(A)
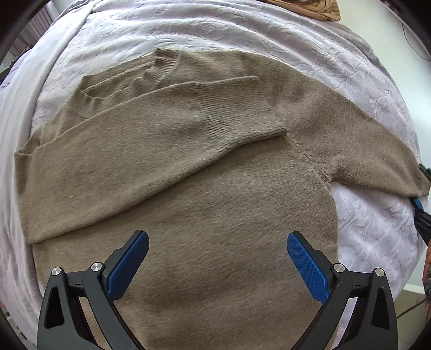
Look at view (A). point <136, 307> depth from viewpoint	12 centimetres
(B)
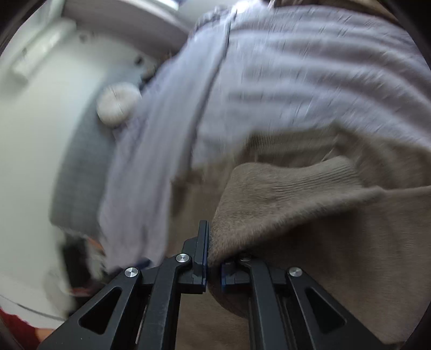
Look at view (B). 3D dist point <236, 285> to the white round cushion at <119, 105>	137 centimetres
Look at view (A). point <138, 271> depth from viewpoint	13 centimetres
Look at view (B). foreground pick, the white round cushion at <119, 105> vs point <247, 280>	point <247, 280>
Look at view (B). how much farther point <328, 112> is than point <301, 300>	11 centimetres
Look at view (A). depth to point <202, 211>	14 centimetres
